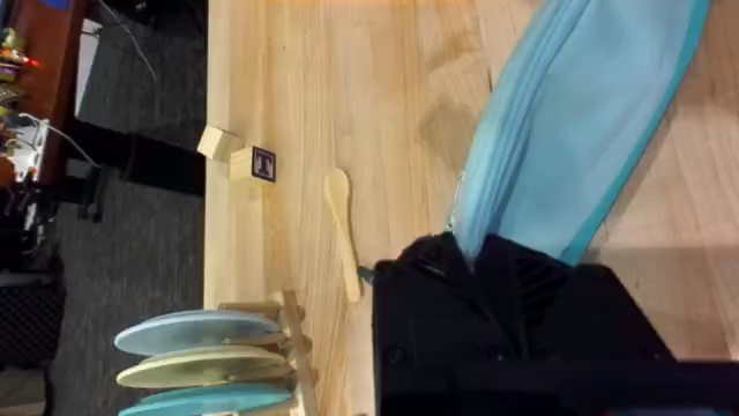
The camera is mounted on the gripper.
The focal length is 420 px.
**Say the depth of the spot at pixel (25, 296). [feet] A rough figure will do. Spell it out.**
eight feet

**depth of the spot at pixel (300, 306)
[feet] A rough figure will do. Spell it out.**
one foot

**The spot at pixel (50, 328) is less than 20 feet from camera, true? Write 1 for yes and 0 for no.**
1

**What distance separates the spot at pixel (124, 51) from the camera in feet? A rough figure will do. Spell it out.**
eight feet

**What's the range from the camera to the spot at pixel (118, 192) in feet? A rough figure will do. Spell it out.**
eight feet

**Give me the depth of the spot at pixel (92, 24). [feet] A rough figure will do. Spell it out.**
nine feet

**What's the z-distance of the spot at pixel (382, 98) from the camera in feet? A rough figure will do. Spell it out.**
one foot

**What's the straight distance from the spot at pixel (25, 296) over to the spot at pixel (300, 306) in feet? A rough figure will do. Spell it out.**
nine feet

